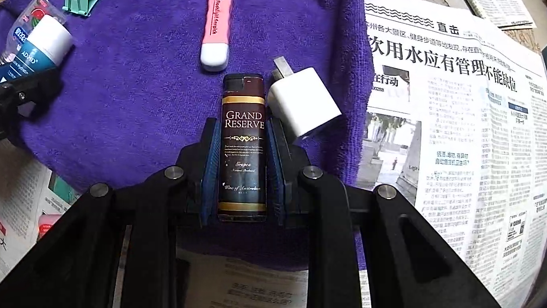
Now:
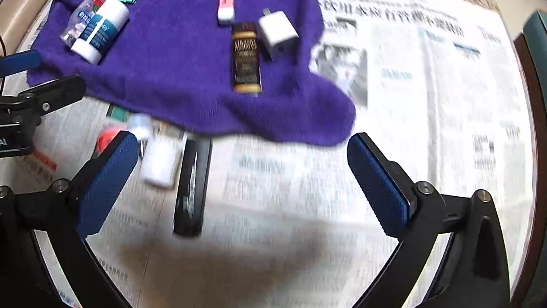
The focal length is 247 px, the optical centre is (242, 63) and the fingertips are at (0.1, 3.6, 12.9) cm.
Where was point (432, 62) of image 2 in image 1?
[490, 135]
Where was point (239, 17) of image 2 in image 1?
[236, 59]
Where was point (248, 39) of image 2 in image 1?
[249, 109]
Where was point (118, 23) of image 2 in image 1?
[58, 52]
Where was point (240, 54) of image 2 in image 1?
[234, 137]
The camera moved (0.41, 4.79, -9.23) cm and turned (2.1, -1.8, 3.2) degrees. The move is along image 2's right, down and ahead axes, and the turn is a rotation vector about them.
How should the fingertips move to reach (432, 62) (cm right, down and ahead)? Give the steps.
Match in image 1: (490, 135)
Lens distortion: too large to triangulate
Depth ~ 19.2 cm
Right of the camera ~ 18.8 cm
Down from the camera ~ -0.1 cm
From the fingertips = (right, down, depth) - fingertips = (18.8, -0.1, 19.2) - (0.1, 3.6, 12.9) = (18.7, -3.7, 6.3) cm
Between the fingers? no
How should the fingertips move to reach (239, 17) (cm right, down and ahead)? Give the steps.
Match in image 1: (236, 59)
Lens distortion: small
With the camera's turn undone = (236, 59) rotated by (-2.1, 1.8, -3.2) degrees = (244, 68)
Disparity in y = 68 - 17 = 51 px
Pixels from centre = 68 - 63 = 5 px
Depth = (focal length * move down - pixels from centre * move ahead) / disparity = (247 * 4.79 - 5 * (-9.23)) / 51 = (1183.13 - (-46.15)) / 51 = 1229.28 / 51 = 24.1 cm
Right of the camera = (x - centre x) * depth / focal length = (239 - 242) * 24.1 / 247 = -0.3 cm
Down from the camera = (y - centre y) * depth / focal length = (17 - 63) * 24.1 / 247 = -4.5 cm
From the fingertips = (right, down, depth) - fingertips = (-0.3, -4.5, 24.1) - (0.1, 3.6, 12.9) = (-0.4, -8.1, 11.2) cm
Between the fingers? no
